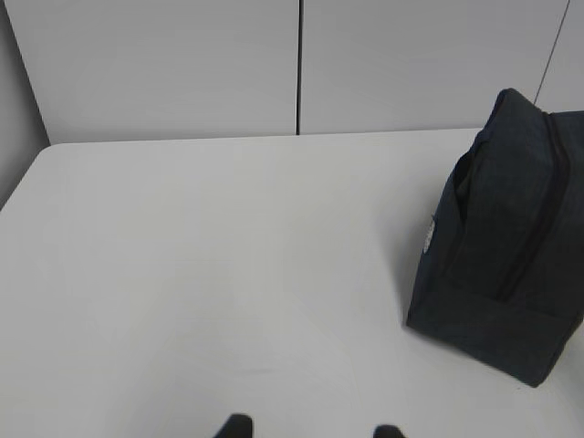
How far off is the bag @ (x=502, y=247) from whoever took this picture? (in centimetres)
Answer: 31.2
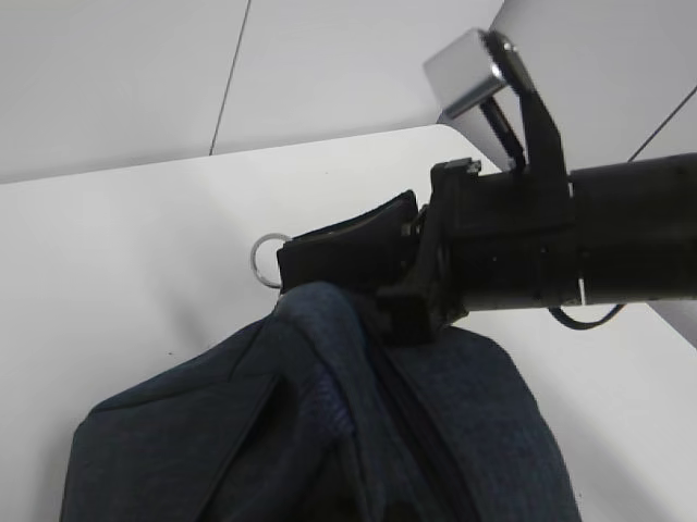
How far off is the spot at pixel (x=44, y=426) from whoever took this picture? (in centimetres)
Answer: 31.7
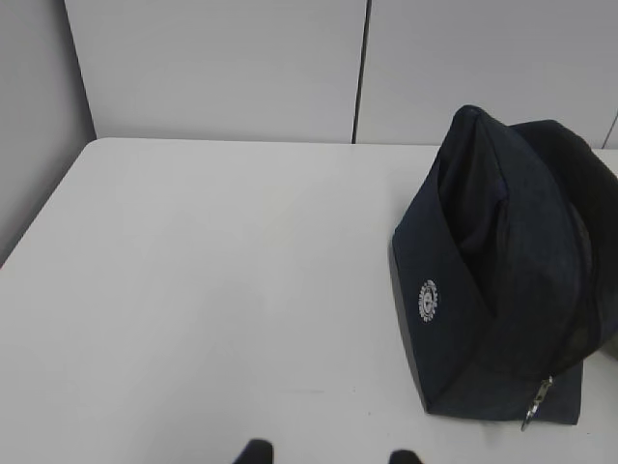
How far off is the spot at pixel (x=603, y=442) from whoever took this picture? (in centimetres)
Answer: 36.5
